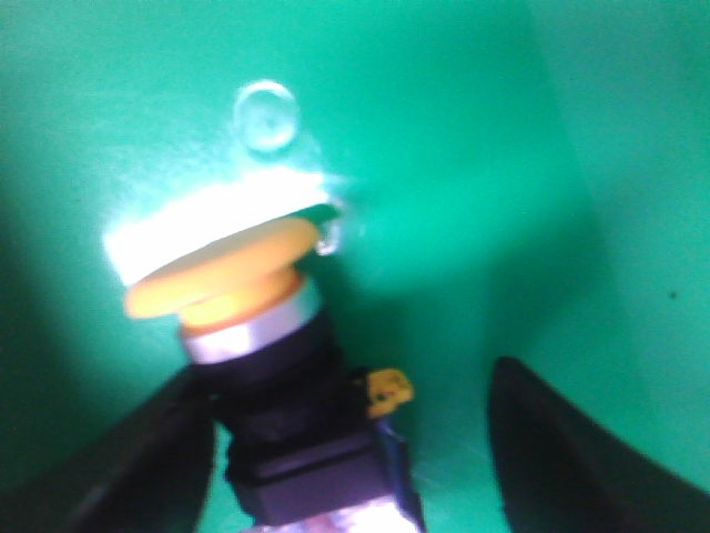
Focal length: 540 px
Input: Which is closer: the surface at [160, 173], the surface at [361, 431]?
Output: surface at [361, 431]
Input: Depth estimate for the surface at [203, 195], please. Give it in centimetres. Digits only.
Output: 12.2
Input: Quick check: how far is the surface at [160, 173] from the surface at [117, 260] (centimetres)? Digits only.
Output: 2.2
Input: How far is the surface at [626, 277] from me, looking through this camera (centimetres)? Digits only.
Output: 12.6
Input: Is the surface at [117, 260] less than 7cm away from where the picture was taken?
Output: no
